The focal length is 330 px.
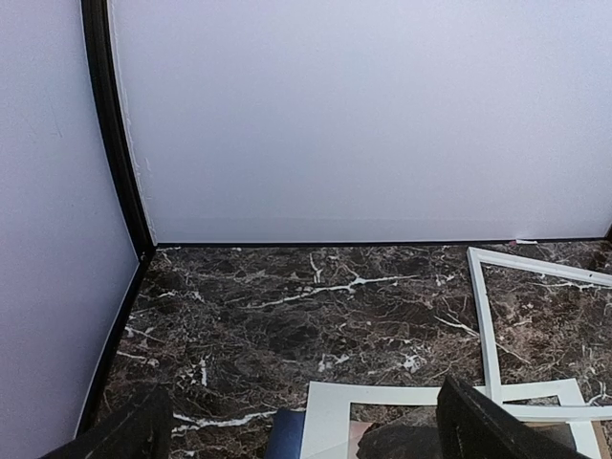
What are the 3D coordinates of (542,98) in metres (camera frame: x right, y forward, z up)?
(0.443, 0.445, 0.238)

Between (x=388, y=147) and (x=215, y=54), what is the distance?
0.998ft

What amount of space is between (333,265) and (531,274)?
15.38 inches

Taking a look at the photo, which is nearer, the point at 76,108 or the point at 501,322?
the point at 76,108

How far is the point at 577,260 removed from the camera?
0.55 metres

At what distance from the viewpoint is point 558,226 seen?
61.2 cm

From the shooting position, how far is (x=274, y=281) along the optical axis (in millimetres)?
508

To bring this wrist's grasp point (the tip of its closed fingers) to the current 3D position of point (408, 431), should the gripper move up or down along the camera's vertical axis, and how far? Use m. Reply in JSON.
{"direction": "down", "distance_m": 0.174}

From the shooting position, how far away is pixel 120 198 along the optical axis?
20.20 inches

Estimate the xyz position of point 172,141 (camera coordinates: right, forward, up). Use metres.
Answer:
(-0.201, 0.489, 0.144)

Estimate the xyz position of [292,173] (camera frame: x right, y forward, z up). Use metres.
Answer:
(-0.009, 0.529, 0.093)

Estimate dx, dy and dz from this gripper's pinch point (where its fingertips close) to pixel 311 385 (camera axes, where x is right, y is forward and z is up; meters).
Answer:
(0.014, 0.270, -0.131)

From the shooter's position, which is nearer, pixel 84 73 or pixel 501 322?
pixel 84 73

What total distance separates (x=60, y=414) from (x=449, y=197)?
27.60 inches

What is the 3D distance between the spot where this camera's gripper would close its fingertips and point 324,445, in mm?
275

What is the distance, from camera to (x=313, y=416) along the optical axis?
33.0cm

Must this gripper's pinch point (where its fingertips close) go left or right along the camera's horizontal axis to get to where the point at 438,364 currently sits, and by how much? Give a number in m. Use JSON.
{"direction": "right", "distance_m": 0.184}

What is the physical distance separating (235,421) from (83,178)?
0.39 metres

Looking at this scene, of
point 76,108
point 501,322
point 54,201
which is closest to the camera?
point 54,201

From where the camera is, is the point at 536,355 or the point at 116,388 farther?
the point at 536,355

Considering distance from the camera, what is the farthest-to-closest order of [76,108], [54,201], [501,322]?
[501,322] > [76,108] > [54,201]

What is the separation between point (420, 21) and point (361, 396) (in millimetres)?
512

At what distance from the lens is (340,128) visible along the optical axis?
48.8 cm

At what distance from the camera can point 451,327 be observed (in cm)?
43.1

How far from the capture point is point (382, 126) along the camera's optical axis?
19.16 inches

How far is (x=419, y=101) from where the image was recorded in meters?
0.46

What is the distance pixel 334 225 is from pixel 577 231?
65.0cm
